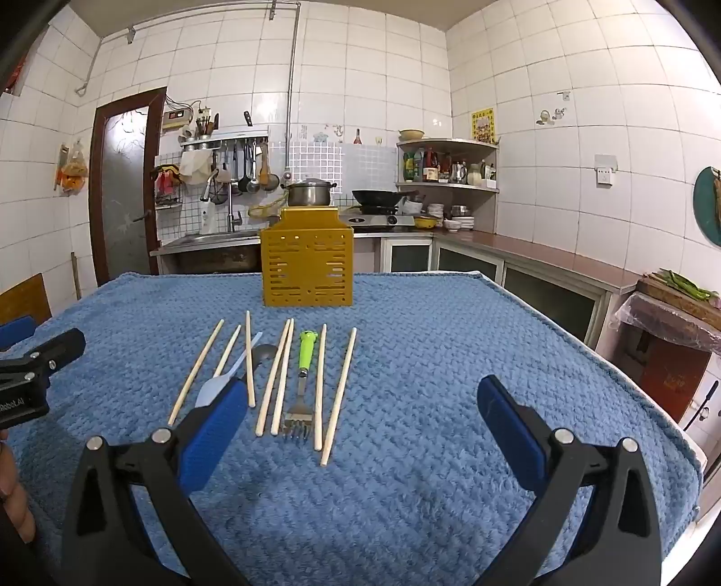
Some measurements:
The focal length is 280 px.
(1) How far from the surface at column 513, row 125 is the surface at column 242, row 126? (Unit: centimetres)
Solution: 179.3 centimetres
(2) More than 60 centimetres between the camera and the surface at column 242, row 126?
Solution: yes
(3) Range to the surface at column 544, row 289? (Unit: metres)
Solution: 0.903 metres
